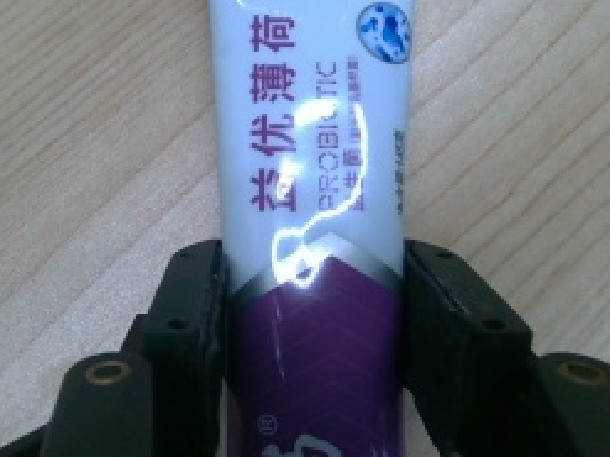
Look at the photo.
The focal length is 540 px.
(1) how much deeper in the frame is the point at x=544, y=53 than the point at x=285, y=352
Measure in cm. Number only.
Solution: 4.2
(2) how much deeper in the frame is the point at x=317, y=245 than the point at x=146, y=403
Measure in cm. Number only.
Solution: 2.4
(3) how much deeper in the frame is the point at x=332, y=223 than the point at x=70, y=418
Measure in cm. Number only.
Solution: 2.8
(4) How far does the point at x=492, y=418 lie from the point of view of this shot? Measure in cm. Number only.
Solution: 7.3
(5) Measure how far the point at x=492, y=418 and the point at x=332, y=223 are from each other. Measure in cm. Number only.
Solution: 3.6
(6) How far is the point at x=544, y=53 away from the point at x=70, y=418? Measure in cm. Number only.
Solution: 11.7
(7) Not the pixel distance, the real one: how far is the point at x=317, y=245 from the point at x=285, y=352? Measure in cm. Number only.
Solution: 1.7
